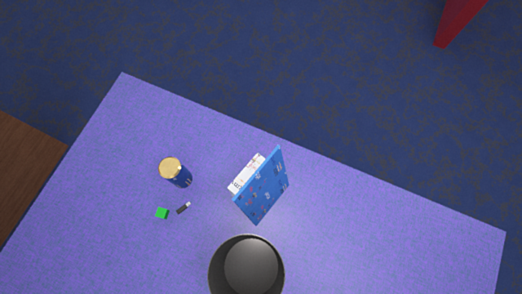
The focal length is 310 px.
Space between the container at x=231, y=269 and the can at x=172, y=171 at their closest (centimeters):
19.6 centimeters
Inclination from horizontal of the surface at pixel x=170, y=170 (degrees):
0°
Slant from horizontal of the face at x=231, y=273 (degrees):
0°
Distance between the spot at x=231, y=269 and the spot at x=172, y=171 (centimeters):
28.3 centimeters
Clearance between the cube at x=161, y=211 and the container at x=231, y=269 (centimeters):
18.3 centimeters
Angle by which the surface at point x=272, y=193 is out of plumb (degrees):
11°
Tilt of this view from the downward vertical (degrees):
18°
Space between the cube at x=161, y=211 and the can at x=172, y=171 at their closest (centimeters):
6.2 centimeters
